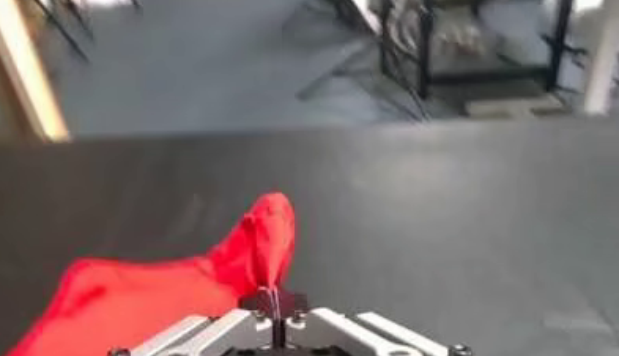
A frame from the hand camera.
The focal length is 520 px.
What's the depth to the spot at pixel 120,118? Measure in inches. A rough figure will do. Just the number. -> 92
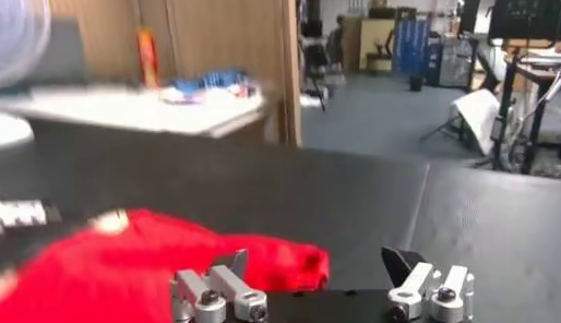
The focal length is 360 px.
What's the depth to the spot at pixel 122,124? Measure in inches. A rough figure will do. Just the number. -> 35
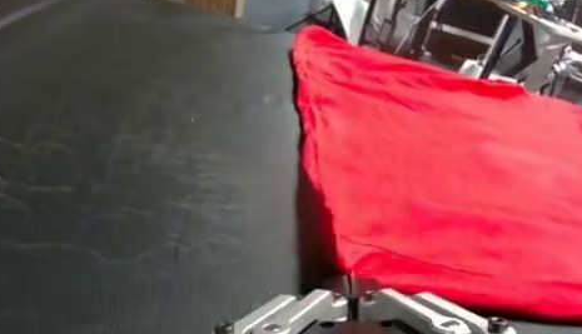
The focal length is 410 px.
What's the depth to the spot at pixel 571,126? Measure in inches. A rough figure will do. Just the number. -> 21
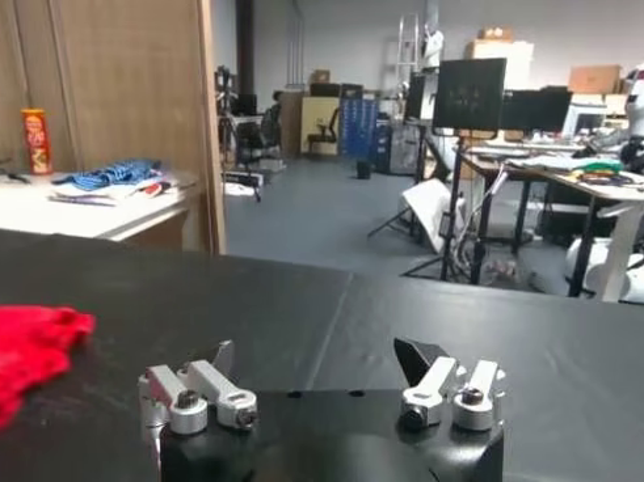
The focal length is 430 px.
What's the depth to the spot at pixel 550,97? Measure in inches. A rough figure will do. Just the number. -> 141
